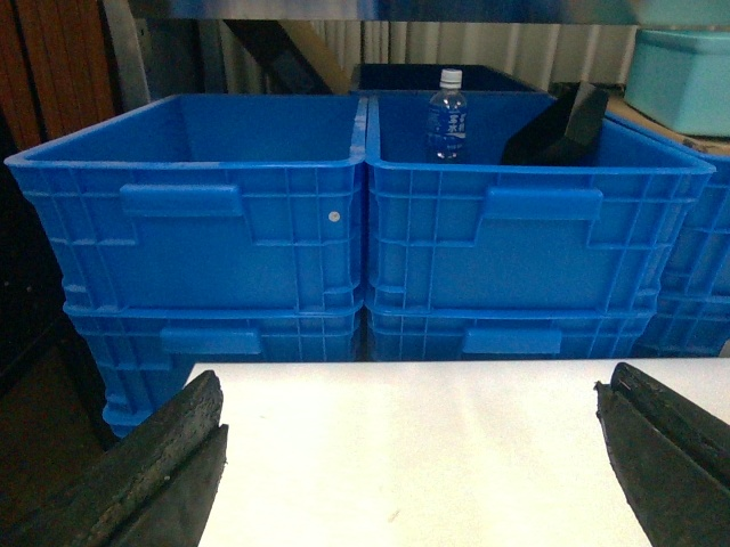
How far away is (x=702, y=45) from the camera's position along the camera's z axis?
1.587ft

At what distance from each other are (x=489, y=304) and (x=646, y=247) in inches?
6.20

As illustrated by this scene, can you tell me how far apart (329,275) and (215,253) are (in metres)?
0.11

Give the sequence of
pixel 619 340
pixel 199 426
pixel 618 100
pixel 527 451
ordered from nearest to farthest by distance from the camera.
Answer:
1. pixel 199 426
2. pixel 527 451
3. pixel 619 340
4. pixel 618 100

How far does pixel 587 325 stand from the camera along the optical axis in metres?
0.49

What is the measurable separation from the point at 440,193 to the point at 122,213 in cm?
28.5

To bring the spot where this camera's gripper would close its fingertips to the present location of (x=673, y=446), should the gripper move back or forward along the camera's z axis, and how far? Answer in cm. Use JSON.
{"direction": "back", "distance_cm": 2.3}

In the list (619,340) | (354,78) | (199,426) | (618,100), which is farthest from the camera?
(354,78)

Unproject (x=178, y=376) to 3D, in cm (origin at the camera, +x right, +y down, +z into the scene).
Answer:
(-21.9, 10.4, 51.4)

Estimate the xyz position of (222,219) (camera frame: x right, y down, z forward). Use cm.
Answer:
(-13.6, -5.8, 41.3)

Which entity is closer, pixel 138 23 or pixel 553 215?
pixel 553 215

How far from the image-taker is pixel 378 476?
0.37 meters

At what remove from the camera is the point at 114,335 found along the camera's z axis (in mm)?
478

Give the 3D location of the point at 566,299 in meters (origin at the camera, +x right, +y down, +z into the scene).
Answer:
(0.198, 0.016, 0.474)

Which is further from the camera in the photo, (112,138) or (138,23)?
(138,23)

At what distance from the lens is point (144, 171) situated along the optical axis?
389mm

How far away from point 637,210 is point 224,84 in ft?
2.96

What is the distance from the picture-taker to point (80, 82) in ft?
2.43

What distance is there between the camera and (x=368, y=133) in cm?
49.9

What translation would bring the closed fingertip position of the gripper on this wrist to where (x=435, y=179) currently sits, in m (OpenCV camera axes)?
(0.044, -0.114, 0.303)

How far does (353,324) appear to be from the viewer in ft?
1.58

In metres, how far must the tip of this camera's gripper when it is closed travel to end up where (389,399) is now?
0.35

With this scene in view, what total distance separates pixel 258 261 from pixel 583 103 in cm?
45.7

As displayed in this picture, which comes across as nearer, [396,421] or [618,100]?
[396,421]

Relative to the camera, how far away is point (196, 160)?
0.77m

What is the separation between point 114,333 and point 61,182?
0.16 m

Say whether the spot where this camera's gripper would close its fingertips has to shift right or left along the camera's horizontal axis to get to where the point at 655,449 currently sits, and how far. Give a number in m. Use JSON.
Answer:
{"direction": "right", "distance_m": 0.041}
